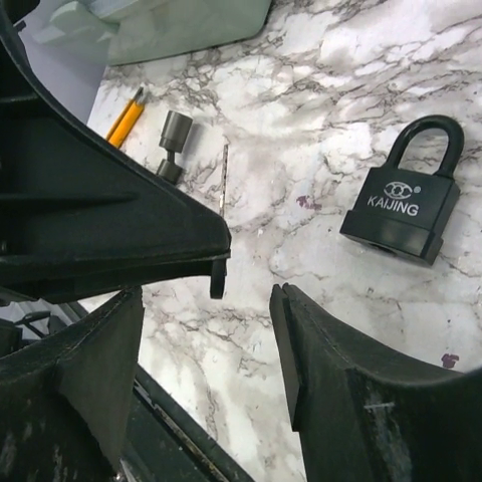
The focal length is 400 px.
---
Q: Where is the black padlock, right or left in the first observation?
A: right
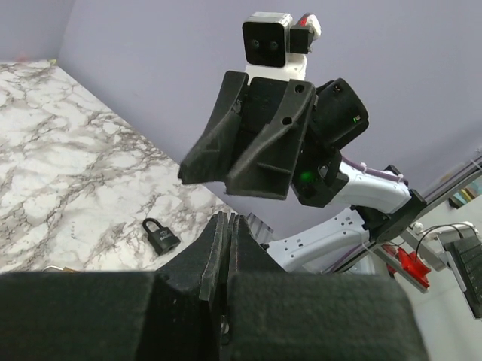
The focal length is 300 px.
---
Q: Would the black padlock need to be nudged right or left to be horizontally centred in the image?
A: right
